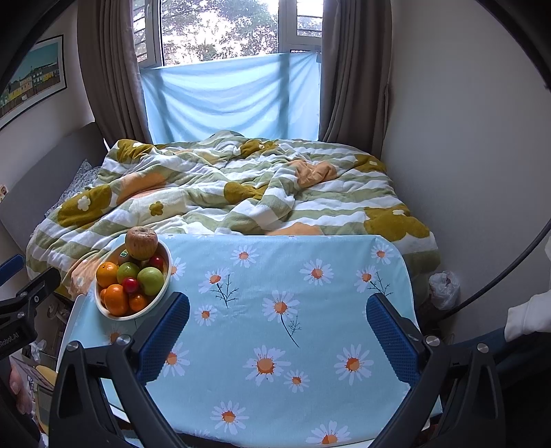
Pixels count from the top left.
(1) How much deeper does the white bag at (444, 284) sit in the image than the table at (331, 331)?
a) 30.7 cm b) 16.3 cm
Solution: a
(2) How much farther from the camera is pixel (233, 243) than the large brownish apple at (141, 242)?
a) 17.7 cm b) 6.2 cm c) 10.5 cm d) 30.0 cm
Solution: c
(3) what is distance of the cream bowl at (164, 289) to the camera
a) 12.0 cm b) 19.8 cm c) 7.3 cm d) 32.4 cm
Solution: d
(4) Quick one: depth of pixel (425, 108)?
a) 9.0 cm b) 34.6 cm c) 68.0 cm d) 17.6 cm
Solution: c
